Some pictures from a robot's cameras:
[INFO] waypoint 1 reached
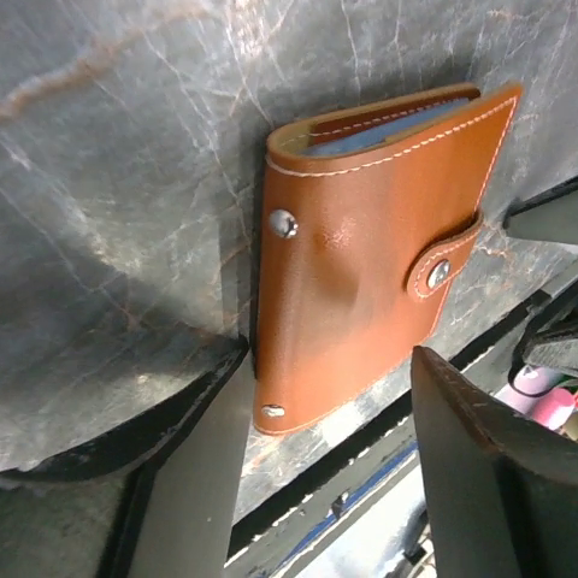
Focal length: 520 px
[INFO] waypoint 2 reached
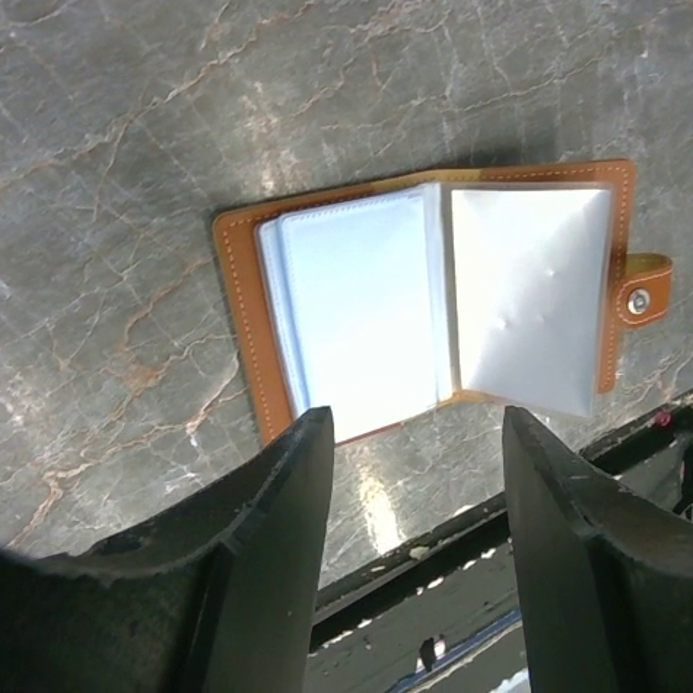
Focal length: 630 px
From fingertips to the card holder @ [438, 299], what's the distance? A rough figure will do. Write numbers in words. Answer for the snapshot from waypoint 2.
Twelve centimetres
